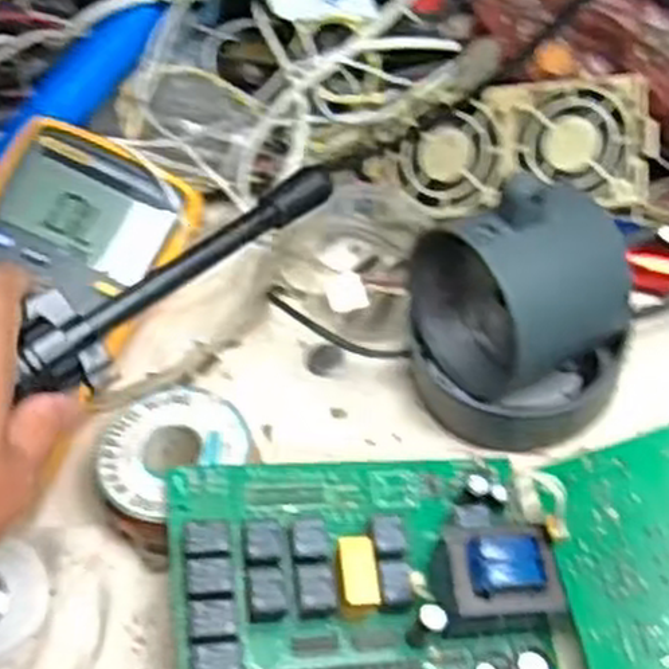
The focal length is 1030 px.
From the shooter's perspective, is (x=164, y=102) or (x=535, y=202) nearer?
(x=535, y=202)

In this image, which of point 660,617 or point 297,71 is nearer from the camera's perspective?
point 660,617

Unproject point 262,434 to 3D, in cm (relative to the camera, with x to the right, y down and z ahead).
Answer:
(-3.4, 5.0, 51.1)

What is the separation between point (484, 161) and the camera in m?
0.54

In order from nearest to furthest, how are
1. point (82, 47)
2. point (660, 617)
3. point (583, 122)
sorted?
point (660, 617) → point (583, 122) → point (82, 47)

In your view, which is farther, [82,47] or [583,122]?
[82,47]

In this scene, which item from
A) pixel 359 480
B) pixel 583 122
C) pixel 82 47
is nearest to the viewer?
pixel 359 480

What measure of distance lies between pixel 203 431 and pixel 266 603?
0.10 m

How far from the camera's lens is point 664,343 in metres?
0.52

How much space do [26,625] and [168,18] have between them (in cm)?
33.1

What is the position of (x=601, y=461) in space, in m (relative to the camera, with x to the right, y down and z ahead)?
(0.117, 0.055, 0.436)

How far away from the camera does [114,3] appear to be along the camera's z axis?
0.61 m

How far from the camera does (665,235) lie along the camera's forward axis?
0.54 metres

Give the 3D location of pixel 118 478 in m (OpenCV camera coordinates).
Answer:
(-0.094, 0.065, 0.466)

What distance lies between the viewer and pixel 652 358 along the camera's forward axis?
516 mm

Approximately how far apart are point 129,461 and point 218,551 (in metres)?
0.08

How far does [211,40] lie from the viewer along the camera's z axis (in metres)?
0.62

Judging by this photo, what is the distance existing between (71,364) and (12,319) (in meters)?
0.05

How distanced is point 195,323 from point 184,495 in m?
0.12

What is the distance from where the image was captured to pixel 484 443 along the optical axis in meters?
0.49

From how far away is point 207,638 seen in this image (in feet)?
1.31

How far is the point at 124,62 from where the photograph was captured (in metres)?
0.60

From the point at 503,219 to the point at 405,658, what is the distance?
7.48 inches
